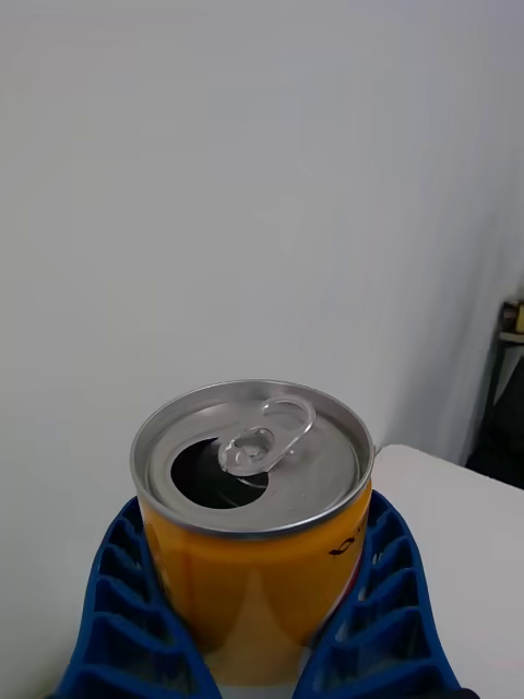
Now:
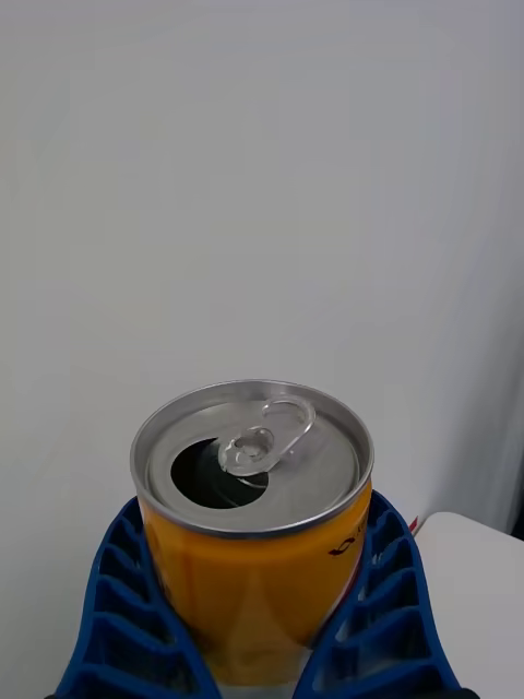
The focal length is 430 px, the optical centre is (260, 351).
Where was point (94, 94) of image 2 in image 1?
[147, 202]
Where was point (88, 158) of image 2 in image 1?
[145, 239]
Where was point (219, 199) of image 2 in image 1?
[218, 244]
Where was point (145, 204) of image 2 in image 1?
[175, 258]
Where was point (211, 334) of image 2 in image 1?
[214, 330]
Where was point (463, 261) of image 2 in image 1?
[406, 247]
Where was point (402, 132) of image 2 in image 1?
[348, 165]
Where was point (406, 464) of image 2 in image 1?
[360, 408]
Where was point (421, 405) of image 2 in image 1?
[372, 362]
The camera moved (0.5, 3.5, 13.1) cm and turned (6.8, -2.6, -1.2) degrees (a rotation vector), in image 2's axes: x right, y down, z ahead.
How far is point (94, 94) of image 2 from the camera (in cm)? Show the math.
In image 1: (147, 202)
Lens distortion: small
Without the rotation = (147, 202) rotated by (-6.8, 2.6, 1.2) degrees = (173, 256)
Shift in y = 256 - 94 = 162 px
Pixels from centre = 256 - 351 = -95 px
Depth = (focal length * move down - pixels from centre * move ahead) / shift = (430 * 3.5 - (-95) * 13.1) / 162 = (1505 - (-1244.5)) / 162 = 2749.5 / 162 = 17.0 cm
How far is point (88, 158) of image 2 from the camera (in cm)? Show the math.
In image 1: (145, 239)
Lens distortion: small
Without the rotation = (145, 239) rotated by (-6.8, 2.6, 1.2) degrees = (170, 291)
Shift in y = 291 - 158 = 133 px
Pixels from centre = 291 - 351 = -60 px
Depth = (focal length * move down - pixels from centre * move ahead) / shift = (430 * 3.5 - (-60) * 13.1) / 133 = (1505 - (-786)) / 133 = 2291 / 133 = 17.2 cm
